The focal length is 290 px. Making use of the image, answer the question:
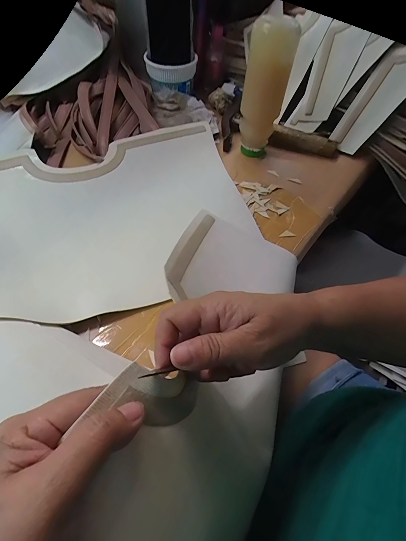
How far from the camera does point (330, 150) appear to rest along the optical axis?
1.612 feet

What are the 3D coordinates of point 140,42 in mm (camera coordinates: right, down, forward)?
(-116, -425, 546)

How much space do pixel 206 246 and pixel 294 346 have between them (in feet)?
0.790

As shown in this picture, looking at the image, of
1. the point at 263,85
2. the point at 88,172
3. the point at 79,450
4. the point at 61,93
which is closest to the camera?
the point at 79,450

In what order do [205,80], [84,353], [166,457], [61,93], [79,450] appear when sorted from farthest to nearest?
[205,80] → [61,93] → [84,353] → [166,457] → [79,450]

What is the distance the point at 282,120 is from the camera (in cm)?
53.6

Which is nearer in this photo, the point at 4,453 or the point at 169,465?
the point at 4,453

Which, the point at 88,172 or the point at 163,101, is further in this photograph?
the point at 163,101

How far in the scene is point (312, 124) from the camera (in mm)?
526

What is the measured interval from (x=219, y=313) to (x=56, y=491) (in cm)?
11.4

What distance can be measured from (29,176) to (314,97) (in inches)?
18.96

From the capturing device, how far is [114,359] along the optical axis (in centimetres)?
29.8

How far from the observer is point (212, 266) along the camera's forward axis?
40.8cm

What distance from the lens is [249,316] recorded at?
0.590 ft

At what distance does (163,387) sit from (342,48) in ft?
1.801

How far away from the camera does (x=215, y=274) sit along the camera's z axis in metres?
0.410

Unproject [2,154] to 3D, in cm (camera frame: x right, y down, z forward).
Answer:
(-29.5, -17.2, 43.2)

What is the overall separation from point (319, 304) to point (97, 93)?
1.766ft

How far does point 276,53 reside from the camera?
353mm

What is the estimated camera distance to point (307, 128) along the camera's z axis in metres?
0.536

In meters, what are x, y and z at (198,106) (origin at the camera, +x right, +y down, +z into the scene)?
(-0.008, -0.311, 0.557)

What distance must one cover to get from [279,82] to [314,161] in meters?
0.153

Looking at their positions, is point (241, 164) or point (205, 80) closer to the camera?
point (241, 164)
